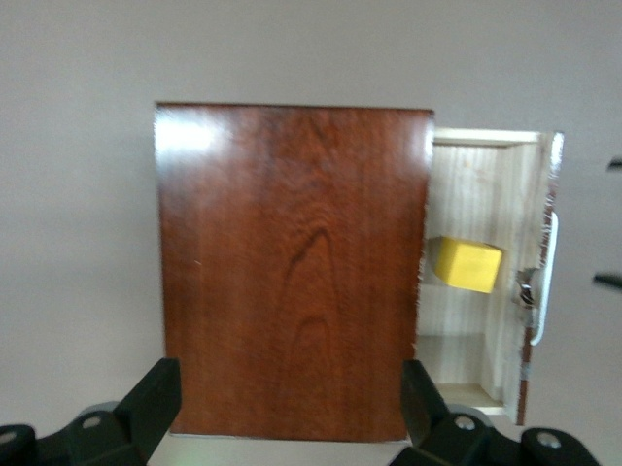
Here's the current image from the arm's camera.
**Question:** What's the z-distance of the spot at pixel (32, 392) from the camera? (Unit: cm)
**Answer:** 63.1 cm.

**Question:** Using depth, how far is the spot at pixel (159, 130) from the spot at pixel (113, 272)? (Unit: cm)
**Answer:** It's about 33.9 cm.

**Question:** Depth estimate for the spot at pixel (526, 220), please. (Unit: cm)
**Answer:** Its depth is about 40.5 cm.

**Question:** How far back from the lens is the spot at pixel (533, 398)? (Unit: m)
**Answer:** The spot at pixel (533, 398) sits about 0.616 m away.

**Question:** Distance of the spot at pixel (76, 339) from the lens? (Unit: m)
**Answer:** About 0.614 m from the camera.

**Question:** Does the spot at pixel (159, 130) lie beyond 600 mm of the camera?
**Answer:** nope

